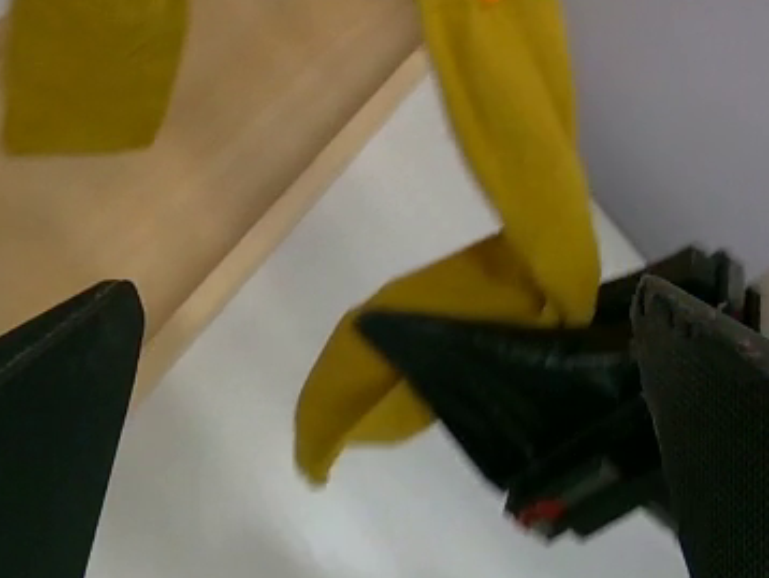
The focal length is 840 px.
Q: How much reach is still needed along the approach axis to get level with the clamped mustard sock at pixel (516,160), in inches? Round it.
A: 4
